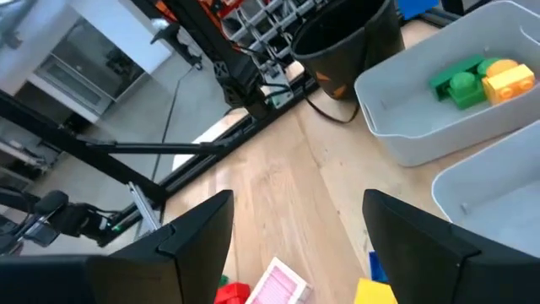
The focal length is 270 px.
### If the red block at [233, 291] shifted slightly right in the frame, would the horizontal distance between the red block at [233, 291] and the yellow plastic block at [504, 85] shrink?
yes

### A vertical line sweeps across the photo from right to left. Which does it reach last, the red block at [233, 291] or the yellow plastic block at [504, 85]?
the red block

